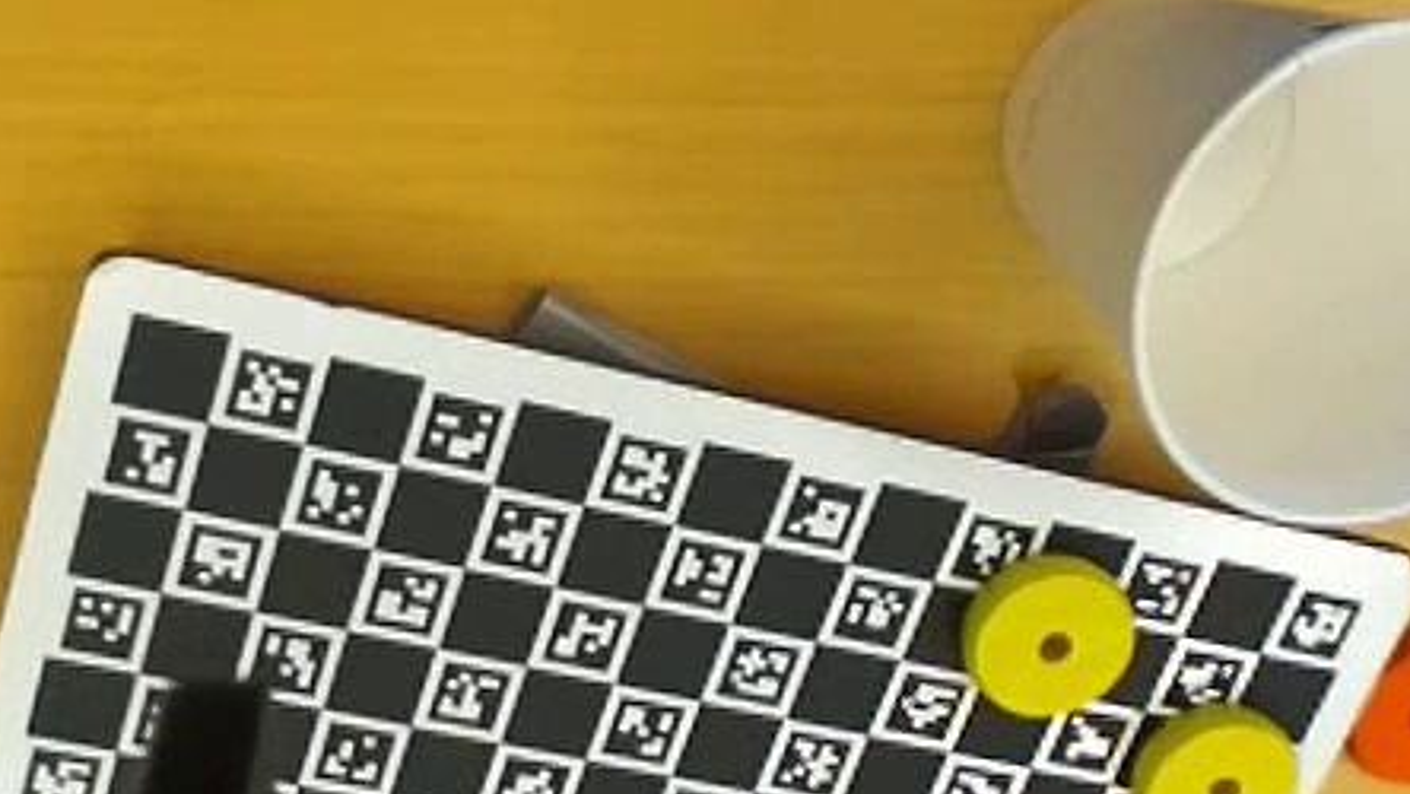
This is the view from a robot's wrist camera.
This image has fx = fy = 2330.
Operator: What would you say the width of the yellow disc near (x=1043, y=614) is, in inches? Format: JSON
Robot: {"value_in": 1.4}
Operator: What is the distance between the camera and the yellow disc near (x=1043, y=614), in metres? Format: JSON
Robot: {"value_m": 0.495}
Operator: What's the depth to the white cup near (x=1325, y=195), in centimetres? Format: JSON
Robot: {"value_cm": 47.7}
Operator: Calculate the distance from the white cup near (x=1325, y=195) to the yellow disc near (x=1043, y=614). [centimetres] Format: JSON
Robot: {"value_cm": 10.4}
